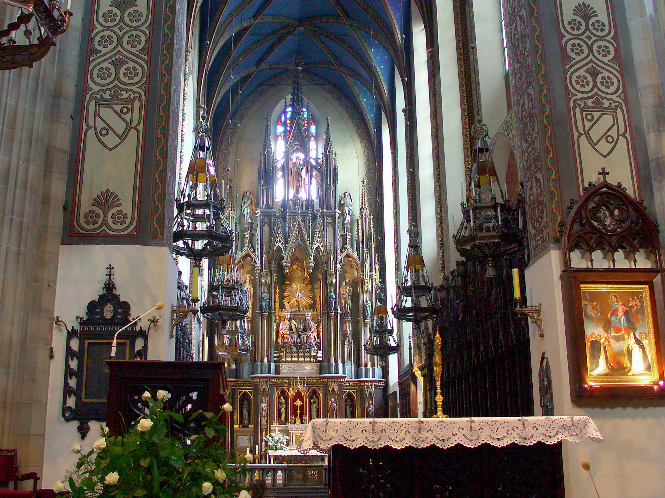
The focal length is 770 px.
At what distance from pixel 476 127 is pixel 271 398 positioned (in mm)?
12978

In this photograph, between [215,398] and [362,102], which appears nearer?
[215,398]

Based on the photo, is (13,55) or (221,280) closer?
(13,55)

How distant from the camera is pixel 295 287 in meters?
23.9

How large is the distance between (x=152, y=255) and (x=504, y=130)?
20.8 feet

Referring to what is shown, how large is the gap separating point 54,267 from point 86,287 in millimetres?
446

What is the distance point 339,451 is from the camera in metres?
7.20

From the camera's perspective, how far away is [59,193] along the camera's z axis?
29.7 ft

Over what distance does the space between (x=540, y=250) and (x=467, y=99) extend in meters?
5.40

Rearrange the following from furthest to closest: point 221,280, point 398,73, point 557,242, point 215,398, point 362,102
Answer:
point 362,102 > point 398,73 > point 221,280 > point 557,242 > point 215,398

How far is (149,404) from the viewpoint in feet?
13.9

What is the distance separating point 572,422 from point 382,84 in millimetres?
16929

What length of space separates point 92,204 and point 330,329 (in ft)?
47.4

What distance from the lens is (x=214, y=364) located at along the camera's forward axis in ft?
19.6

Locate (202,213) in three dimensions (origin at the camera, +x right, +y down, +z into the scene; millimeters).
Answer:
(-1695, -464, 9945)

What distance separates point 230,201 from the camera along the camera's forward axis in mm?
24181

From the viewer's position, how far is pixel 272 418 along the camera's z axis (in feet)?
69.8

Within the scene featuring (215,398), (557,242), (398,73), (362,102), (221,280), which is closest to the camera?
(215,398)

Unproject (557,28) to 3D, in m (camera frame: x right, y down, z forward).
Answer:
(2.81, -2.77, 9.64)

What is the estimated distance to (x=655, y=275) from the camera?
8693 millimetres

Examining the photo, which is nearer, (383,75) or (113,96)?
(113,96)

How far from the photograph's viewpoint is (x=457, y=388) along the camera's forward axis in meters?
13.7

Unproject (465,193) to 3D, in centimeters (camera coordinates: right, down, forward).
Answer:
(242, -102, 1407)
